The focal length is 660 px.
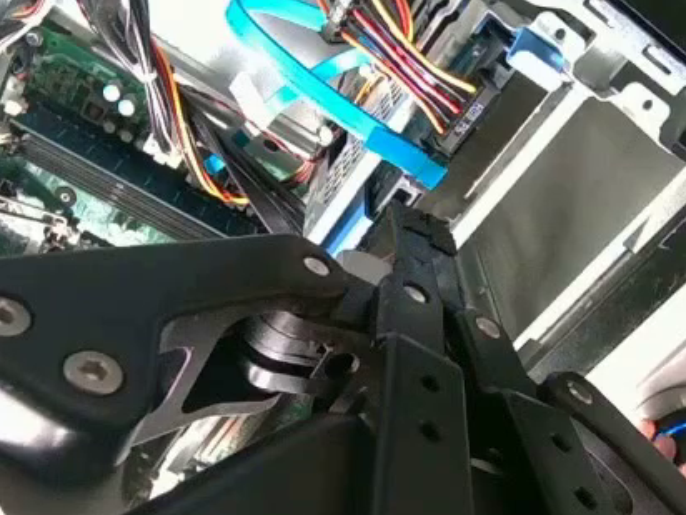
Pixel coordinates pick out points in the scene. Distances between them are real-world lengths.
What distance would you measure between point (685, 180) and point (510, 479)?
146 mm

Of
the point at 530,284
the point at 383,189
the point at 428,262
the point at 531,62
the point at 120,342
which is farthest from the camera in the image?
the point at 530,284

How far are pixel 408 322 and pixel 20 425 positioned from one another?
0.064 m

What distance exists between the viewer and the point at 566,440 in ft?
0.305

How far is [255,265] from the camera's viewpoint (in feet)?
0.339

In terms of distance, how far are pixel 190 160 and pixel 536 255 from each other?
16.3 cm

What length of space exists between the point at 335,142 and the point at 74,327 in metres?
0.212

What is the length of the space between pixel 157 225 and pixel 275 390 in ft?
0.927

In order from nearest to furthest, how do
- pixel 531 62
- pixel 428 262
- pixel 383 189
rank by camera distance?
pixel 428 262 < pixel 531 62 < pixel 383 189

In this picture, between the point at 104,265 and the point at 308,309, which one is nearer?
the point at 104,265

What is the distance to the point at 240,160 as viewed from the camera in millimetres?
302

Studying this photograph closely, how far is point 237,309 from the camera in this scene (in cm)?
9.7

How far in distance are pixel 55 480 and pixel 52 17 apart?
1.047 ft

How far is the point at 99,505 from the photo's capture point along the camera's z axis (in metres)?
0.070

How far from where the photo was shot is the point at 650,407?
0.459 meters

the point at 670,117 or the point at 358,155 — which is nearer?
the point at 670,117

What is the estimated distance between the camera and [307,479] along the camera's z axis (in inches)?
2.95

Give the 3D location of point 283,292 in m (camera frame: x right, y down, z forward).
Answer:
(-0.009, 0.006, 0.103)

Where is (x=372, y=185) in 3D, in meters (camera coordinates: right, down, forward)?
(0.010, -0.024, 0.225)

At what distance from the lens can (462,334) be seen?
119mm

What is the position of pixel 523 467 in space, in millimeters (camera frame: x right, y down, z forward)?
(24, 28, 87)

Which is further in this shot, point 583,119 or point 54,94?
point 54,94

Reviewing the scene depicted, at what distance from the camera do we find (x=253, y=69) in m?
0.350
